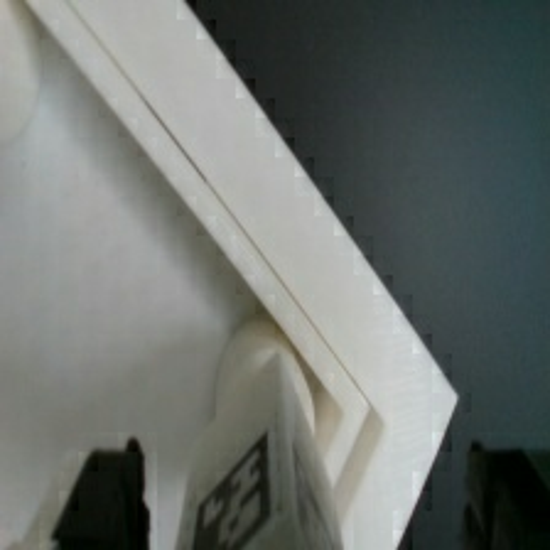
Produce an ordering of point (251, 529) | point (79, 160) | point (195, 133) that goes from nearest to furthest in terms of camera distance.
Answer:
point (251, 529), point (195, 133), point (79, 160)

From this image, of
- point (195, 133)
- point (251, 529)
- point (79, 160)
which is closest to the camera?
point (251, 529)

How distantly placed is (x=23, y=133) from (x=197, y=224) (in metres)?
0.061

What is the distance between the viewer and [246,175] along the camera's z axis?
119mm

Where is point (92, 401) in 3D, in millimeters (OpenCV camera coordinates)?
(-68, 27, 142)

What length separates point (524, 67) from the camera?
161mm

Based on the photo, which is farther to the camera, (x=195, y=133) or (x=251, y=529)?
(x=195, y=133)

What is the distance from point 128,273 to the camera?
0.463 feet

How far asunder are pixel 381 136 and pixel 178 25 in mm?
82

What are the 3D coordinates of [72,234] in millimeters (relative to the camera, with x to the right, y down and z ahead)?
(-73, -7, 138)

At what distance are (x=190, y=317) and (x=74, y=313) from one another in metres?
0.040

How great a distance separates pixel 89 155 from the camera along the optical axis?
137 mm

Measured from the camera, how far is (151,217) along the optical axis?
141 millimetres

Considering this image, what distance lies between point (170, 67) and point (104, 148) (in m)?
0.039

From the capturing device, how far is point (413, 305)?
0.162 meters

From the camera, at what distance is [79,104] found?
0.442ft

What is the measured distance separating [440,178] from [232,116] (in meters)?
0.091

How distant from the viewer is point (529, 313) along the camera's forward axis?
0.170 m

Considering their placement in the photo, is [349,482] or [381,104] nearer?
[349,482]

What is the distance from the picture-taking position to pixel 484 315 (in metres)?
0.167

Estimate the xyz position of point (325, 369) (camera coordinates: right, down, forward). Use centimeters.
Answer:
(1.5, 1.8, 12.7)

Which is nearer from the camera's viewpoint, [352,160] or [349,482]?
[349,482]

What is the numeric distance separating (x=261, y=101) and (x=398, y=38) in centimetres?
5.6
